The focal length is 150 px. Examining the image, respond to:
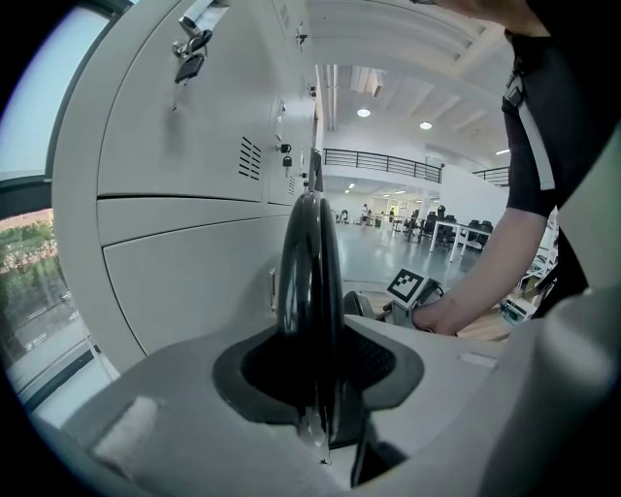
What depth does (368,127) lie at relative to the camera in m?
5.900

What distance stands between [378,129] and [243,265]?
8.654 metres

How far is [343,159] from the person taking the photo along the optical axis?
6.707 m

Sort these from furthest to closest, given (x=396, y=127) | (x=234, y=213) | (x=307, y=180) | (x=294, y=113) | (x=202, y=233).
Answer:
(x=396, y=127)
(x=307, y=180)
(x=294, y=113)
(x=234, y=213)
(x=202, y=233)

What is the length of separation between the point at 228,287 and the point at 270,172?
9.73 inches

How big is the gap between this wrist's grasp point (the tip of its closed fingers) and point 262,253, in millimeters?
235

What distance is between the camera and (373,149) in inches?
247.57

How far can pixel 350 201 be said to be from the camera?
6.831 metres

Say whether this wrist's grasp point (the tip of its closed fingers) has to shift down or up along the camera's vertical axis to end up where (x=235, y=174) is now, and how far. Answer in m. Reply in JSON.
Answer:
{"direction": "up", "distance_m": 0.150}

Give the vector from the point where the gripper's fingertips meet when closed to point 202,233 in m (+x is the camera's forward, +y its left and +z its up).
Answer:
(0.027, 0.129, 0.063)

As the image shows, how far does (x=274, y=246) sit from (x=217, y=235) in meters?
0.219

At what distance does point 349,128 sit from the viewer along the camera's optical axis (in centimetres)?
606.9

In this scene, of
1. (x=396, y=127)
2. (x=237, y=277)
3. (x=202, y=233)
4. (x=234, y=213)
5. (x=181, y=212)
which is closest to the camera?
(x=181, y=212)

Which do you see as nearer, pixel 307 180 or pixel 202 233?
pixel 202 233

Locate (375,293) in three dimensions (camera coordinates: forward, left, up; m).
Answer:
(1.394, -0.634, -0.524)

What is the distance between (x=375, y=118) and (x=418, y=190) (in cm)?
418.5

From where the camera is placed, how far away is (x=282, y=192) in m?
0.404

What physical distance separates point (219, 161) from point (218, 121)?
48mm

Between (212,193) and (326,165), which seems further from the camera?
(326,165)

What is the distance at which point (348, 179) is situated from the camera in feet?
22.539

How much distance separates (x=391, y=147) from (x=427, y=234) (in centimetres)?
469.4

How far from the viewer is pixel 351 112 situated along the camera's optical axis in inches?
209.77

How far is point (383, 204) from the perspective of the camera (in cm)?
648.8

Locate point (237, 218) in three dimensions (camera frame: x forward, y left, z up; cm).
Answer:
(20.3, 11.5, 3.6)

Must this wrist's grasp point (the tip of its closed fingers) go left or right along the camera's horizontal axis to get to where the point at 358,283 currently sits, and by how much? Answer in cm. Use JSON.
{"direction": "right", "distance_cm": 45.2}

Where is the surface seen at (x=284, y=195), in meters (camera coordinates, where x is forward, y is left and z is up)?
(0.429, 0.089, 0.143)

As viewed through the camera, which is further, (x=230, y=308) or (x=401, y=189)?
(x=401, y=189)
